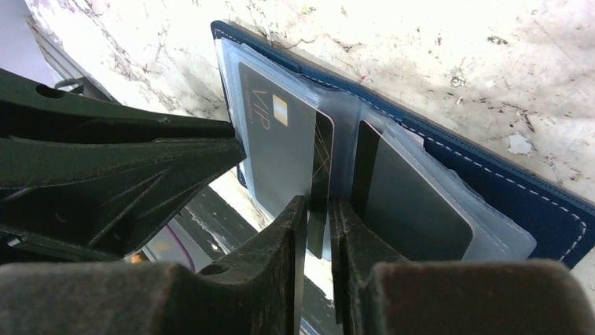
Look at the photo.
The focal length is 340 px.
* **sideways alignment to the dark card at pixel <405, 212>:** 3 centimetres right.
* **sideways alignment to the card holder at pixel <563, 220>:** 6 centimetres right.
* **depth reading for the dark card at pixel <405, 212>:** 11 centimetres.
